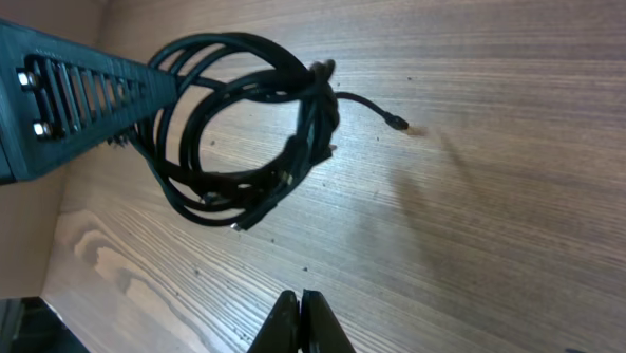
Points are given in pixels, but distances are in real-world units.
How far is the spot at 356,330 to the spot at 621,243?
23.0 cm
Need depth of the spot at 621,243 from the camera.
25.1 cm
I need the actual distance from the spot at 623,25 to the spot at 479,274, not the on-screen one.
22.1 cm
Is it the case that the spot at 400,115 lies farther from the camera than the spot at 94,237?
Nope
